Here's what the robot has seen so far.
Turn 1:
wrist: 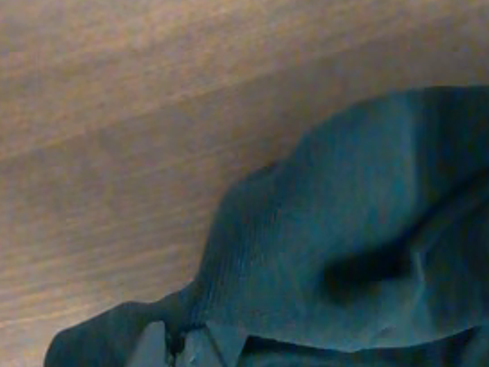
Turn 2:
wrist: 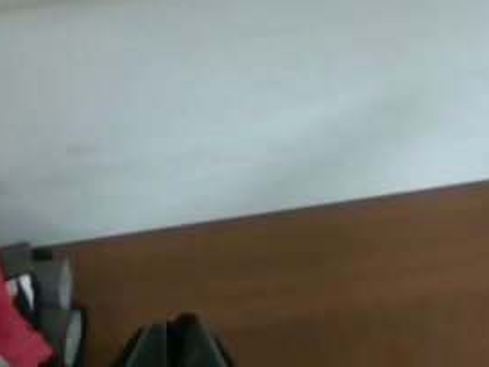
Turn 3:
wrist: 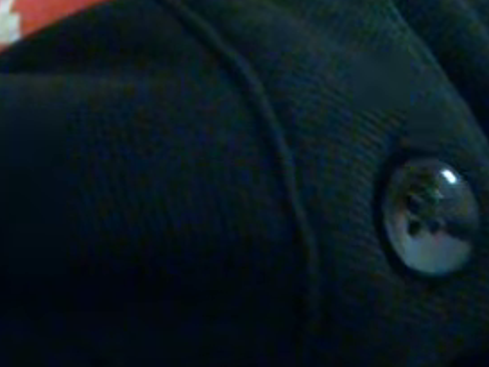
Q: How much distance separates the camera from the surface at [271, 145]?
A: 2.8 in.
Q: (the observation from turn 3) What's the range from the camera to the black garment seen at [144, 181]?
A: 2.7 in.
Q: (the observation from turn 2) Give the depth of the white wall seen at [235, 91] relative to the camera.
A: 24.0 in.
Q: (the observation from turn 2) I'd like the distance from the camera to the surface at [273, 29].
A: 21.9 in.
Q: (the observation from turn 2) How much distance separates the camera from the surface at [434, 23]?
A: 23.1 in.
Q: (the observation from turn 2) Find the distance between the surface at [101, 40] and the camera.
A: 20.9 in.
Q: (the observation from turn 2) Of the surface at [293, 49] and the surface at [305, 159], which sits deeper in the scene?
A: The surface at [305, 159].
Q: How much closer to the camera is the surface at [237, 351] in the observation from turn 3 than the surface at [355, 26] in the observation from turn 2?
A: 19.4 in.
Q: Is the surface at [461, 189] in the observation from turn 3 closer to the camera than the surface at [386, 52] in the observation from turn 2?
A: Yes.
